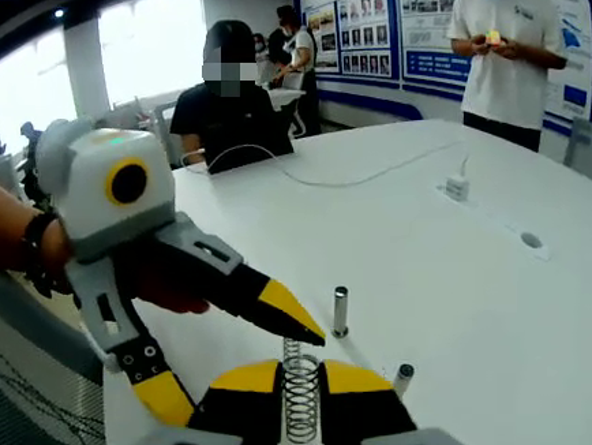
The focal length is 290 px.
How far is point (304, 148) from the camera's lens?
77.8cm

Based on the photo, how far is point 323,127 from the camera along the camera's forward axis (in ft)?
14.476

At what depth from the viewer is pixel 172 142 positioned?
1.258 m

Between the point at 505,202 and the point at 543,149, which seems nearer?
the point at 505,202

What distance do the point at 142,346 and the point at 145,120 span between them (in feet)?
14.869

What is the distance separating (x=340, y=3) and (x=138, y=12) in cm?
303.7

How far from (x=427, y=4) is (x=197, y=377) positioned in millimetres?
2978

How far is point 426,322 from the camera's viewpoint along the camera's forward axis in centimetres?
26.0

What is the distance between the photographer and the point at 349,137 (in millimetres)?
847

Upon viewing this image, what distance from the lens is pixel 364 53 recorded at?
298.6 cm

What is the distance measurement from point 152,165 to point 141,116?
4517 mm

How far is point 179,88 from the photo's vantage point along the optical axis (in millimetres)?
3928

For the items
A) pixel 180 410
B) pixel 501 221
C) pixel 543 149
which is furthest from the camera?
pixel 543 149

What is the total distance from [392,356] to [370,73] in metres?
3.495

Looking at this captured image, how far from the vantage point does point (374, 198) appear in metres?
0.494

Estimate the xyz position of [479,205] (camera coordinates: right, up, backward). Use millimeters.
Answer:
(332, 32, -445)

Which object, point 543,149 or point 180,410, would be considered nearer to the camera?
point 180,410

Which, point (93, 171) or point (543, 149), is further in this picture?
point (543, 149)

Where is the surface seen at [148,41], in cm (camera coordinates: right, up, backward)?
(-229.0, 278.5, -335.0)

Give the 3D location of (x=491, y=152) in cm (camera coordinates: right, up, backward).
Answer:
(58.0, 21.2, -69.4)

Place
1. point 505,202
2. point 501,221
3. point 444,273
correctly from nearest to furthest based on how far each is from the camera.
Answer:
1. point 444,273
2. point 501,221
3. point 505,202

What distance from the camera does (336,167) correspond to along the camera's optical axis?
636 mm

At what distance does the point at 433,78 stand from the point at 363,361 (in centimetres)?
277.9
